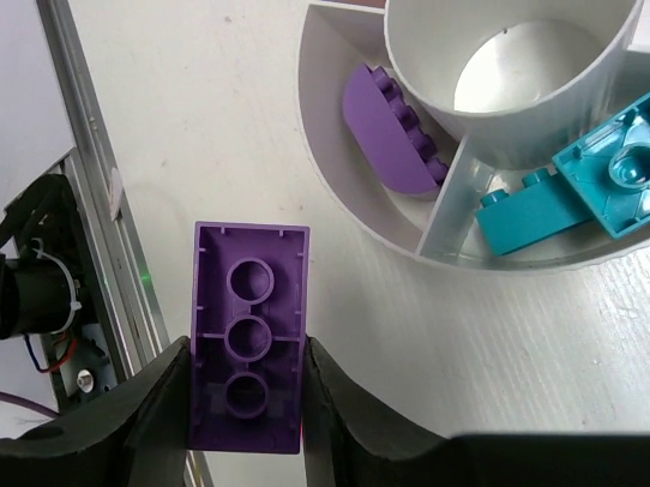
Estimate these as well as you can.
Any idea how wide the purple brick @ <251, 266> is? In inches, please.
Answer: 1.3
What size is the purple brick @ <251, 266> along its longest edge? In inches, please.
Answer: 2.6
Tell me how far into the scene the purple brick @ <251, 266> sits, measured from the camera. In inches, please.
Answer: 5.4
